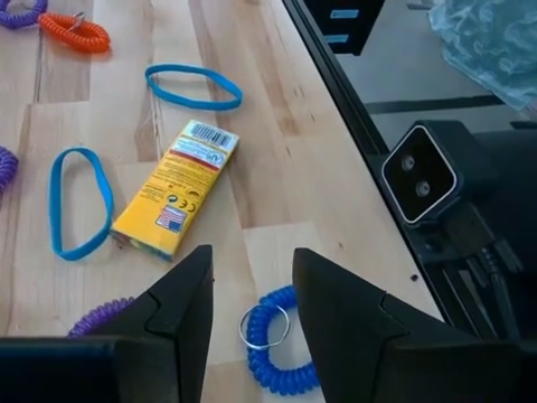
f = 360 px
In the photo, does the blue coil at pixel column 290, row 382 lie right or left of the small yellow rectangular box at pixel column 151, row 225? right
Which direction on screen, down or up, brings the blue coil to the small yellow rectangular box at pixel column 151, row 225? up
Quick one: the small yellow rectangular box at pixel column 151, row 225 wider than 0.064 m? Nope
